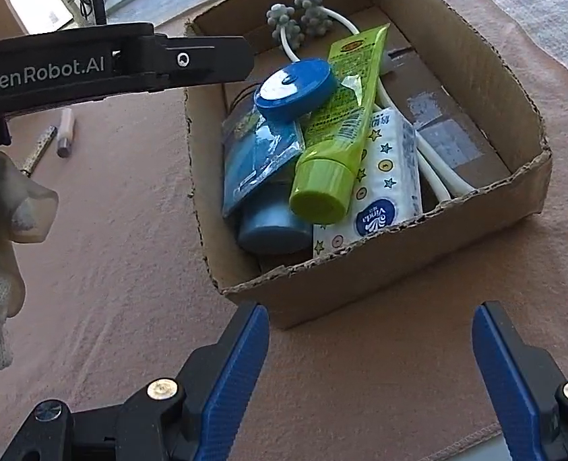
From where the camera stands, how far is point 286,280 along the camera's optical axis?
174 mm

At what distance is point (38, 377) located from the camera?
0.289 m

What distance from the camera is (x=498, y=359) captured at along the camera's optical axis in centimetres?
8.3

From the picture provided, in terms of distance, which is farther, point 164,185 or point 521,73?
point 164,185

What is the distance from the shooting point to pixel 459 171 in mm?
221

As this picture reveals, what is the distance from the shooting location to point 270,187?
225mm

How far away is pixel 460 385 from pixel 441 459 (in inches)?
1.52

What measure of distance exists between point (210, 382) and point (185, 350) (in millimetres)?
174

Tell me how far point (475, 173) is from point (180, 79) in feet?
0.545

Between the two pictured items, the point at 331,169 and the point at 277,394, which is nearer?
the point at 331,169

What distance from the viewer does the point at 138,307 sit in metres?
0.278

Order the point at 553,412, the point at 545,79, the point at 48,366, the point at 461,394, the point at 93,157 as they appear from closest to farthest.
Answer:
1. the point at 553,412
2. the point at 461,394
3. the point at 545,79
4. the point at 48,366
5. the point at 93,157

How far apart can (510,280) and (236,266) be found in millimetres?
142

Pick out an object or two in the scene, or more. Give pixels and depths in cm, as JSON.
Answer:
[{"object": "pink cloth", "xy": [110, 272], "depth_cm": 30.5}]

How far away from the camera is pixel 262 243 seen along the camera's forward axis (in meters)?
0.224

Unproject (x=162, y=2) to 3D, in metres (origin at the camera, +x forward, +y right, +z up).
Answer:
(0.539, -0.199, 0.332)

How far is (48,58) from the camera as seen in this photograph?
0.088 m

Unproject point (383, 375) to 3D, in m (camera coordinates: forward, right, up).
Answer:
(0.196, 0.047, -0.074)
